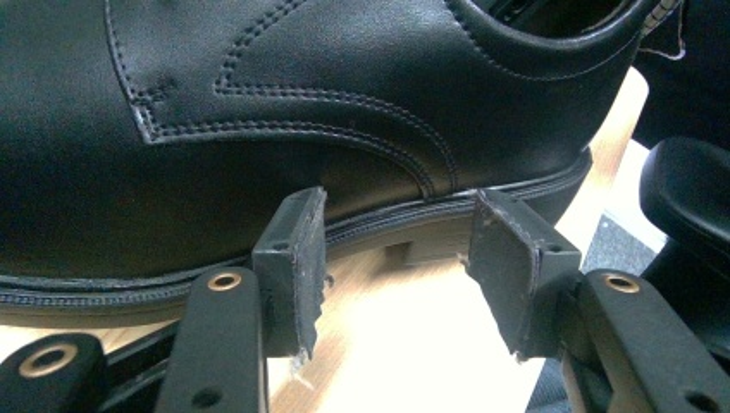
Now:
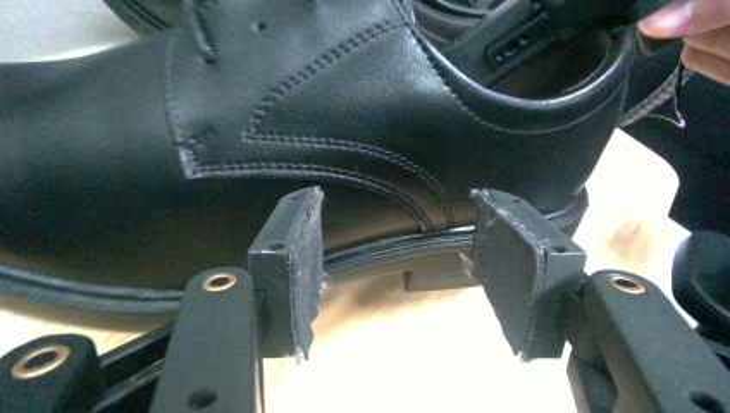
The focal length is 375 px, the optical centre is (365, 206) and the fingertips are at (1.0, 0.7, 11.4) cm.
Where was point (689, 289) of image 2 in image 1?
[657, 199]
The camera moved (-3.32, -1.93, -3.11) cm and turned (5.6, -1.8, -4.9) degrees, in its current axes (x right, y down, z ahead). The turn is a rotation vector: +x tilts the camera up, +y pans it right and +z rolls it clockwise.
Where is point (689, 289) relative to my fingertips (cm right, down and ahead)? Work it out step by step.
In image 1: (657, 199)
Lens distortion: small, but the point shifts too little to triangulate reliably
Estimated depth ≈ 22.5 cm
Right of the camera ≈ 19.7 cm
Down from the camera ≈ 5.0 cm
Offset = (right, down, depth) − fingertips = (19.7, 5.0, 22.5) − (1.0, 0.7, 11.4) = (18.7, 4.3, 11.1) cm
Between the fingers? no
